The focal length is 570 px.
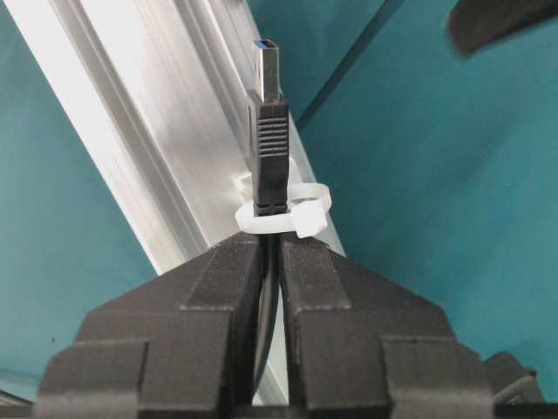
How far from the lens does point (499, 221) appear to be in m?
0.240

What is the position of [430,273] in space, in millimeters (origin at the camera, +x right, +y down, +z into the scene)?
(66, 24, 243)

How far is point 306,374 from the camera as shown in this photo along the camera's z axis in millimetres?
79

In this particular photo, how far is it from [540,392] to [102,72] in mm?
236

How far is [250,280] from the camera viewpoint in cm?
11.4

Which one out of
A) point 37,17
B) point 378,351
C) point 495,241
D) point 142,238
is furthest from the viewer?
point 495,241

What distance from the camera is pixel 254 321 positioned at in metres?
0.130

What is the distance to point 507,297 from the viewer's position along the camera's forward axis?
25.6cm

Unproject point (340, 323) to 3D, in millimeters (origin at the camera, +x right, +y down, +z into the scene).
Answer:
(10, 16, 84)

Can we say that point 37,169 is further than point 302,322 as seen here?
Yes

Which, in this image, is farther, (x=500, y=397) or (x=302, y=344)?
(x=500, y=397)

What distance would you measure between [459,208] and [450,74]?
0.181ft

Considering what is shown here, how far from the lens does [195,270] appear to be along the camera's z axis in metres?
0.110

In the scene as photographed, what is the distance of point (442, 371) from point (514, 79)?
6.82 inches

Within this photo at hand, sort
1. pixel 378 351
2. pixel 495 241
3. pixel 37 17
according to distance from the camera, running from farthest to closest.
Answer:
pixel 495 241, pixel 37 17, pixel 378 351

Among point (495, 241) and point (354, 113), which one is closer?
point (354, 113)

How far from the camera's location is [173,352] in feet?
0.258

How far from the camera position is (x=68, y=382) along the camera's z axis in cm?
7.7

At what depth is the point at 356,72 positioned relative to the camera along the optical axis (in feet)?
0.669

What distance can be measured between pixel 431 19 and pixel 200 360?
0.167 metres

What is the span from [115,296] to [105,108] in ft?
0.254

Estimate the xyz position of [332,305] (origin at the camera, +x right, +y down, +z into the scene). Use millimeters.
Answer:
(9, 14, 92)

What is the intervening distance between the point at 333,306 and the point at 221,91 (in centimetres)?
10.5
